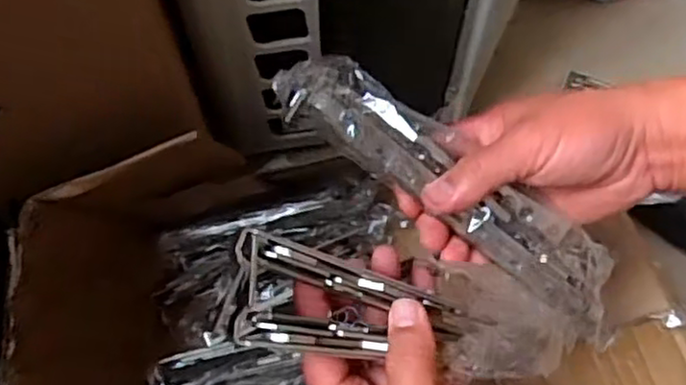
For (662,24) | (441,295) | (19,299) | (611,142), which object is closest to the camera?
(611,142)

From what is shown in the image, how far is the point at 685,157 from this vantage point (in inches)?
14.88

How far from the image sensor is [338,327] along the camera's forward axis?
36.2cm

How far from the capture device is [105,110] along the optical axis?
0.52 meters

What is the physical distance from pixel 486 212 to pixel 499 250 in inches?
1.01

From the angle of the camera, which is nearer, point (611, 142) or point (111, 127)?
point (611, 142)

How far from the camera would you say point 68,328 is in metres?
0.55

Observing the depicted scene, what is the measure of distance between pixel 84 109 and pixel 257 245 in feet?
0.78

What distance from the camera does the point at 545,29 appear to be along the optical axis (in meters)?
0.83

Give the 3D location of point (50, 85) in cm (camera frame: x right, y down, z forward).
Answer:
(-19.6, -7.2, 46.8)

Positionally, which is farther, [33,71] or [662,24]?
[662,24]

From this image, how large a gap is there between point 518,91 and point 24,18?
1.813ft

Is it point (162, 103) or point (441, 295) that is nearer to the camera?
point (441, 295)

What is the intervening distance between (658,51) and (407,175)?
1.796ft

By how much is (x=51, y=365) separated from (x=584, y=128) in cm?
41.8

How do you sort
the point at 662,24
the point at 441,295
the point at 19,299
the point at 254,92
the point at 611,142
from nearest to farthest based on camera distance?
the point at 611,142 → the point at 441,295 → the point at 19,299 → the point at 254,92 → the point at 662,24

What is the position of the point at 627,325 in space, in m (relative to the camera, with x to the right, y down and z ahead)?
(0.228, 0.107, 0.557)

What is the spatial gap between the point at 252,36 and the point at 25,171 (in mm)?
210

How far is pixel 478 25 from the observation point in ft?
2.10

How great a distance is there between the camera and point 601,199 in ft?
1.35

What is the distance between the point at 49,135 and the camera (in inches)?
20.66

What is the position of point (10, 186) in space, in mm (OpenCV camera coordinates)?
(-269, -5, 564)

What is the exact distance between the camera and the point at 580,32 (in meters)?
0.83
